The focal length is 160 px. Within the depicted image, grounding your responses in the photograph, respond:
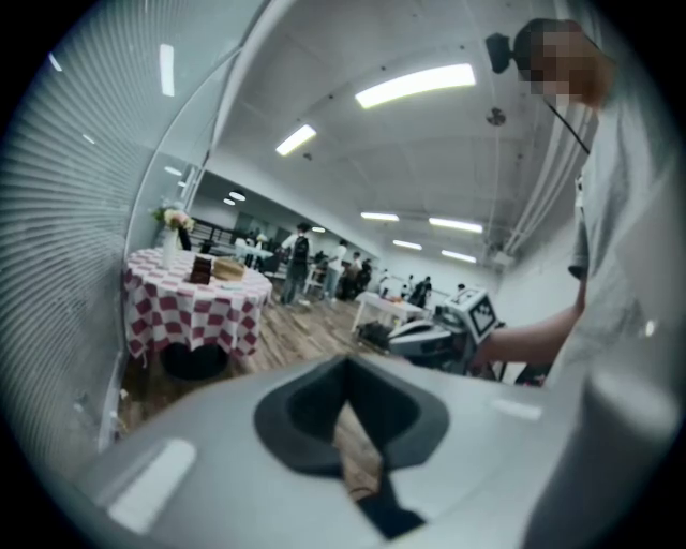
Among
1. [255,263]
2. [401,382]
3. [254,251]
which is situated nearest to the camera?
[401,382]

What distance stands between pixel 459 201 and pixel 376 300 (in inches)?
138.20

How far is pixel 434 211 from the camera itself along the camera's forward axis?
4405 millimetres

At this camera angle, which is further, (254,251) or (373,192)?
(373,192)

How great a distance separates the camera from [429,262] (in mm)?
5631

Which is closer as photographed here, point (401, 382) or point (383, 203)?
point (401, 382)

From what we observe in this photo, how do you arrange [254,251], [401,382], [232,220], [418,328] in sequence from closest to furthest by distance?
[401,382]
[418,328]
[254,251]
[232,220]

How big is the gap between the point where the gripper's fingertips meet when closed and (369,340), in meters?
2.78

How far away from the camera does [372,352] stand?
7.544 ft

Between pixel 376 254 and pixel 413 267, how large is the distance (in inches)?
57.87

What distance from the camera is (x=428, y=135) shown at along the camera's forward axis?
219.1cm

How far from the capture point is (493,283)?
14.455 feet

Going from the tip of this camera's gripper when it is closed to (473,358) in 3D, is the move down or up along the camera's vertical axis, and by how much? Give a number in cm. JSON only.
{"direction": "down", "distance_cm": 8.1}

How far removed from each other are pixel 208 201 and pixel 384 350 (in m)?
5.90

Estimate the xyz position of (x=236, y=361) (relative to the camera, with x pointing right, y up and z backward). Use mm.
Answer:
(-947, -751, -1163)

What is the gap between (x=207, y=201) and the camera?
364.5 cm

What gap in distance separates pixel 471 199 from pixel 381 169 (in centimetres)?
241.0

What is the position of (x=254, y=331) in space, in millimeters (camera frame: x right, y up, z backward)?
(-558, -345, -899)

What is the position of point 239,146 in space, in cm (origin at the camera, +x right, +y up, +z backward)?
(-250.6, 311.7, -282.5)

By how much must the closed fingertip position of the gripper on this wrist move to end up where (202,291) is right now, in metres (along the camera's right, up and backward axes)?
(-0.687, -0.017, -0.512)

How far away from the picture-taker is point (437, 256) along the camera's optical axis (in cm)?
554.8

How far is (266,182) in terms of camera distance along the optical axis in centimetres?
366.2

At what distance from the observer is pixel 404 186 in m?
3.89

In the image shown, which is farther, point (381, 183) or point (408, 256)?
point (408, 256)

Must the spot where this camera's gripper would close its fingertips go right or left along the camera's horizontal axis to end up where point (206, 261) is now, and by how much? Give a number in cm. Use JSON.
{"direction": "left", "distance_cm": 77.1}

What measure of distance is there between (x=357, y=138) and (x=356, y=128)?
287 millimetres

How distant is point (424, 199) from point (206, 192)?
633.6cm
